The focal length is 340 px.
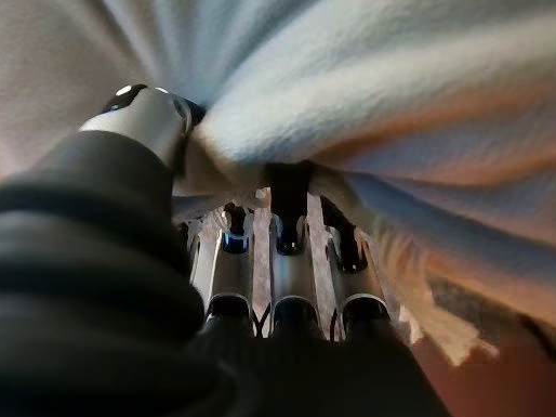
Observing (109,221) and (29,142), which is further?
(29,142)

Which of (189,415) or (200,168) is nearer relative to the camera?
(189,415)

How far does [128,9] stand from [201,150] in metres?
0.050

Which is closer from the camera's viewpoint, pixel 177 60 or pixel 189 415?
pixel 189 415

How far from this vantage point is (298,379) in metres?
0.067

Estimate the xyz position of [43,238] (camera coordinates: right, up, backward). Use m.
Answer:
(-0.031, -0.004, -0.043)

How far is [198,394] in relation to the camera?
0.176 ft

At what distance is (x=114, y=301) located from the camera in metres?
0.047

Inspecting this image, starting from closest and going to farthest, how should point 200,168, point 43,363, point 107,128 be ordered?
point 43,363
point 107,128
point 200,168

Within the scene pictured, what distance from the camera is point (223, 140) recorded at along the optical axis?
0.087m

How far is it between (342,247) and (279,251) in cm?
2.0

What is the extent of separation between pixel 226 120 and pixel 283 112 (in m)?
0.017

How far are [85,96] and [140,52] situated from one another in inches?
1.10

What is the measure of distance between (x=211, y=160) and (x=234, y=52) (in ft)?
0.104

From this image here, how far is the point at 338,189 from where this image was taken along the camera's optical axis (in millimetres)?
100

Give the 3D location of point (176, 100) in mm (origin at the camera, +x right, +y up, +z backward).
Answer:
(-28, 30, -89)

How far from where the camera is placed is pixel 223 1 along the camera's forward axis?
85 mm

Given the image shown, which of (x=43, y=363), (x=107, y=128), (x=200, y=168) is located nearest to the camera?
(x=43, y=363)

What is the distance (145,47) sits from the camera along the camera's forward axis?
0.327ft

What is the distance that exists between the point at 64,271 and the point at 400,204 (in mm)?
77

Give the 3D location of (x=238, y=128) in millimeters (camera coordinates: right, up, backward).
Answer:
(-10, 21, -84)

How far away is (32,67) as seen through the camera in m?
0.106

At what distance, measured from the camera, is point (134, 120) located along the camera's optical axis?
0.230 ft
